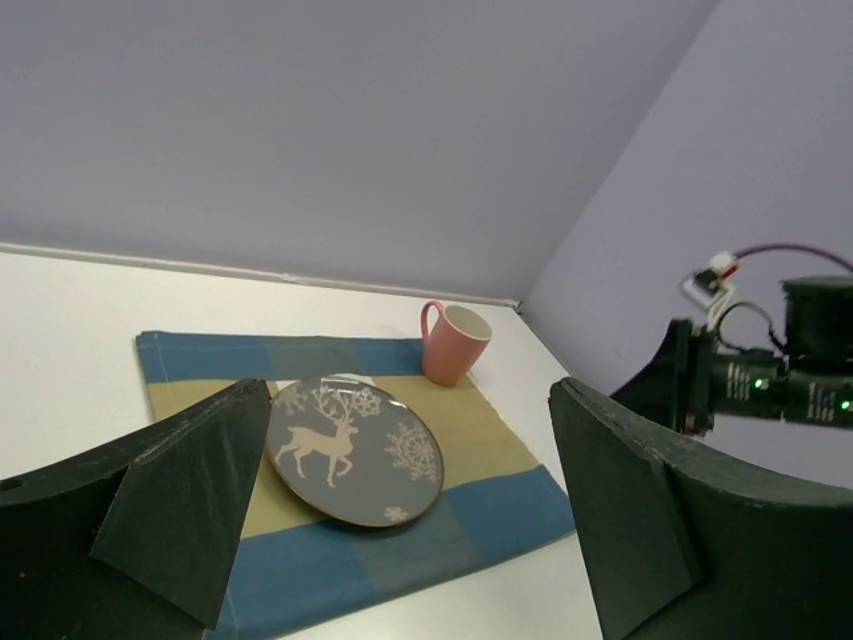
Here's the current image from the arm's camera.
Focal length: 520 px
**Question:** Work out how far left or right the placemat at (307, 567) is from the claw. Tell me briefly.
**Answer:** The off-center distance of the placemat at (307, 567) from the gripper centerline is 10.3 centimetres left.

